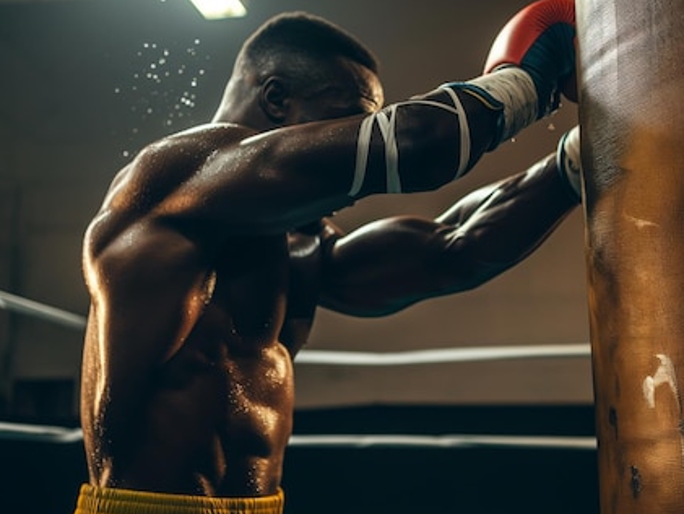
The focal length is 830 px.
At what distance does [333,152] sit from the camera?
1.27 metres

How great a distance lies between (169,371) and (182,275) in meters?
0.16

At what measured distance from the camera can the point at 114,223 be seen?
148 centimetres

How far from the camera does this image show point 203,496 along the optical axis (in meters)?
1.41

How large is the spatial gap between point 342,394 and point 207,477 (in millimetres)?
3000

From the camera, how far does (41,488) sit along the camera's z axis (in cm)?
360

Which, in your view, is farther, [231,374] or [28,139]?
[28,139]

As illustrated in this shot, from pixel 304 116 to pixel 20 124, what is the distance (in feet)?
12.7

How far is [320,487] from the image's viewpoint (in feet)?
11.6

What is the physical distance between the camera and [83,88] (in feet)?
16.2

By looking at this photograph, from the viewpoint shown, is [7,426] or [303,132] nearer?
[303,132]

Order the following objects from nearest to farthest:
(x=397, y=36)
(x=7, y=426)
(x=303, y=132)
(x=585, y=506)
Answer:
(x=303, y=132)
(x=7, y=426)
(x=585, y=506)
(x=397, y=36)

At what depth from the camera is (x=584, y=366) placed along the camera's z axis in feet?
13.8

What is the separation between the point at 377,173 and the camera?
4.12 feet

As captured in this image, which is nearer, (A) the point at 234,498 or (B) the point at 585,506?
(A) the point at 234,498

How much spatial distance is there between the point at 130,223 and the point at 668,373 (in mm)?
999

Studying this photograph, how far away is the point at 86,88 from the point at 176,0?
2.70 ft

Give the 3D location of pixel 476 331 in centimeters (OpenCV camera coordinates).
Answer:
(71, 39, 434)

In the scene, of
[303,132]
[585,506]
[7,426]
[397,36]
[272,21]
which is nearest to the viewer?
[303,132]

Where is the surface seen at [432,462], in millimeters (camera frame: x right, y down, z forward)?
(391, 882, 3555)

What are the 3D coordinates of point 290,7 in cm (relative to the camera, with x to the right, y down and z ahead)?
(-28, -137, 461)

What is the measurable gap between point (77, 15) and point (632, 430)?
15.2 ft

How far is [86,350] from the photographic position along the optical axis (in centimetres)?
152
